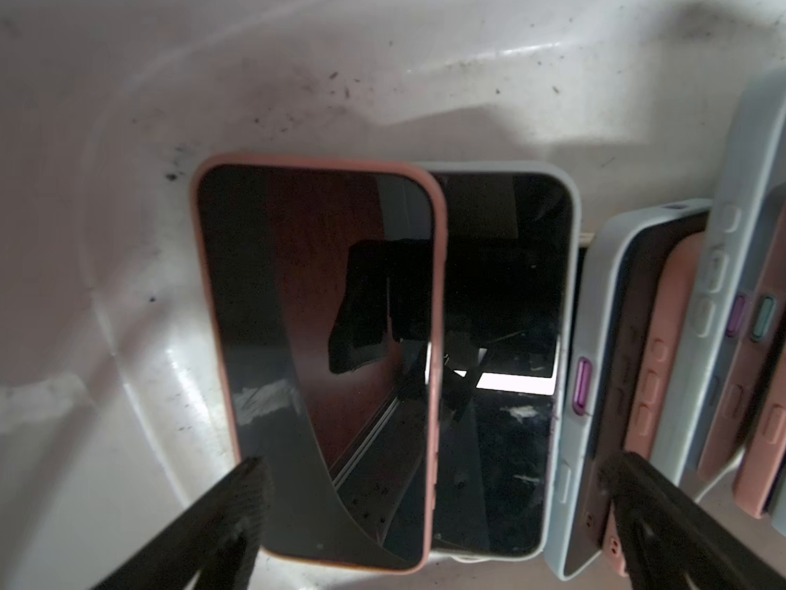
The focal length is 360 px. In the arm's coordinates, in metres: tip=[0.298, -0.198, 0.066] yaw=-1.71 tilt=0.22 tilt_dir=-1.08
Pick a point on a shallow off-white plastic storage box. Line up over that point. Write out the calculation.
Shallow off-white plastic storage box: pixel (115, 69)
Going straight down, the gripper lands at: (429, 412)
Gap right in the picture ≈ -0.069 m
Gap up in the picture ≈ 0.093 m
Picture right, in the arm's axes = (cos(yaw), sin(yaw)) = (cos(-1.71), sin(-1.71)) = (-0.139, -0.990)
Picture up, in the arm's axes = (-sin(yaw), cos(yaw)) = (0.990, -0.139)
Move = gap right · picture right + gap up · picture up = -0.069 · (-0.139, -0.990) + 0.093 · (0.990, -0.139) = (0.102, 0.055) m
Target = tip + move = (0.298, -0.198) + (0.102, 0.055) = (0.400, -0.143) m
Distance to move = √(0.102² + 0.055²) = 0.116 m
Lined up before moving (within 0.02 m)? 0.116 ≥ 0.02, so no
